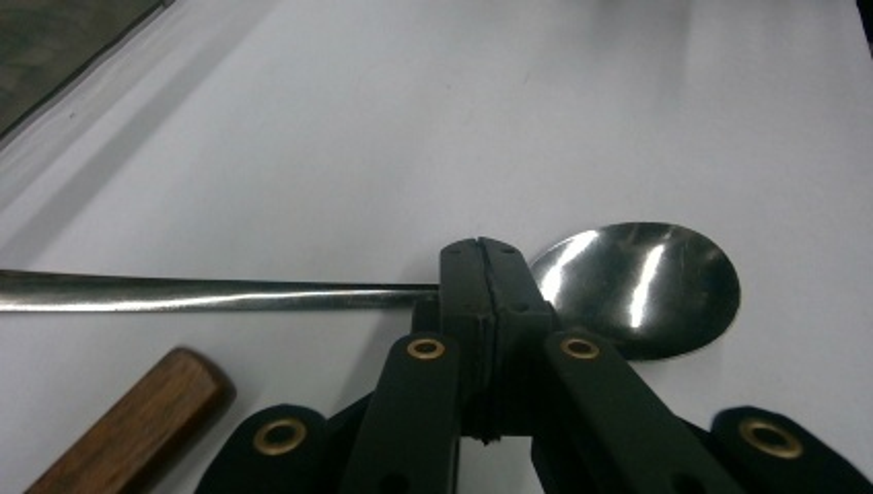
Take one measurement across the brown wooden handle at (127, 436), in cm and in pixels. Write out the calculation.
Real span ≈ 1.4 cm
Endpoints: (106, 414), (158, 468)
Span in pixels = √((158 − 106)² + (468 − 414)²) = 75 px
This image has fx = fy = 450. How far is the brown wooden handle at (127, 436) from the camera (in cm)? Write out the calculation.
Distance from the camera = focal length × real span ÷ span in pixels = 450 × 1.4 ÷ 75 = 8.4 cm
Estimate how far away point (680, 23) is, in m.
0.183
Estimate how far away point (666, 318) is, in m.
0.097
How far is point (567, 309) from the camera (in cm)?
9.9
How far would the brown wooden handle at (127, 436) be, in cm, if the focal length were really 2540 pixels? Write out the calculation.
Distance from the camera = focal length × real span ÷ span in pixels = 2540 × 1.4 ÷ 75 = 47.4 cm
